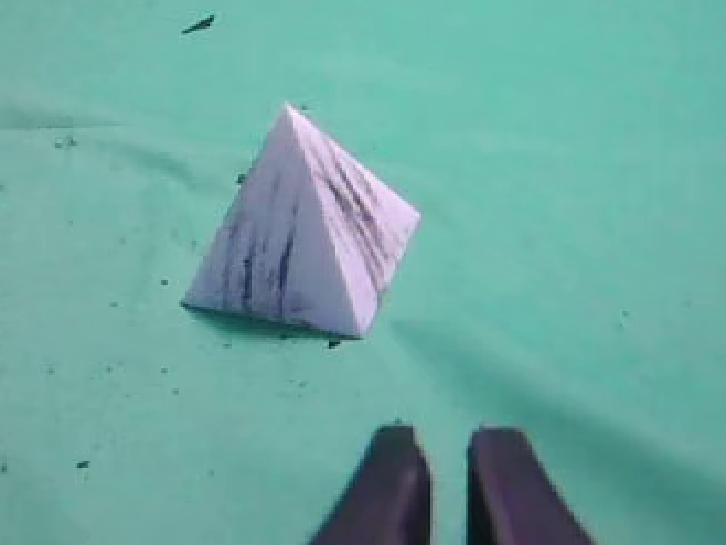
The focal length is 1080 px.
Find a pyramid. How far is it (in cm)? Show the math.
Pixel: (314, 237)
Opposite edges: (271, 321), (353, 160)
Size in the image = sqrt((353 - 271)^2 + (321 - 160)^2) = 181 px
Actual size: about 5.4 cm
Depth = focal length * actual size / size in the image = 1080 * 5.4 / 181 = 32.2 cm
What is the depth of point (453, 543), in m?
0.260
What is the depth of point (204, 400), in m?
0.298
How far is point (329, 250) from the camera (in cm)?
31.0
